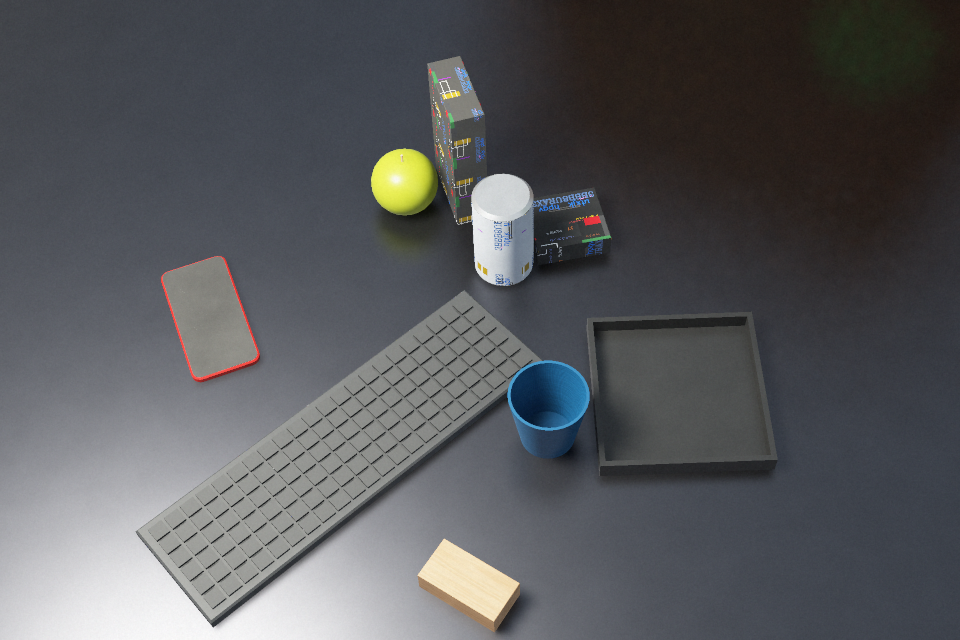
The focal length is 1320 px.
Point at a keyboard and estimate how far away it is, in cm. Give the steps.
Pixel: (335, 457)
Edges: (174, 579), (501, 323)
Span in pixels = √((501 - 174)² + (579 - 323)²) = 415 px
Real span ≈ 43.2 cm
Distance from the camera = focal length · real span / span in pixels = 1320 · 43.2 / 415 = 137.4 cm
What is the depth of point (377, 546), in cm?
130.4
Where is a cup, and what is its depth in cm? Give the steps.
Pixel: (548, 406)
Edges: (537, 362), (566, 450)
Span in pixels = √((566 - 537)² + (450 - 362)²) = 93 px
Real span ≈ 9.2 cm
Distance from the camera = focal length · real span / span in pixels = 1320 · 9.2 / 93 = 130.6 cm
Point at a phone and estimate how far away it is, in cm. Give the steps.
Pixel: (210, 319)
Edges: (177, 329), (242, 307)
Span in pixels = √((242 - 177)² + (329 - 307)²) = 69 px
Real span ≈ 7.4 cm
Distance from the camera = focal length · real span / span in pixels = 1320 · 7.4 / 69 = 141.6 cm
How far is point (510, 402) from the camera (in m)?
1.302
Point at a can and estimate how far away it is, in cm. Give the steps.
Pixel: (503, 229)
Edges: (473, 230), (532, 230)
Span in pixels = 532 - 473 = 59 px
Real span ≈ 6.3 cm
Distance from the camera = focal length · real span / span in pixels = 1320 · 6.3 / 59 = 140.9 cm
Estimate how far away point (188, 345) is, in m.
1.437
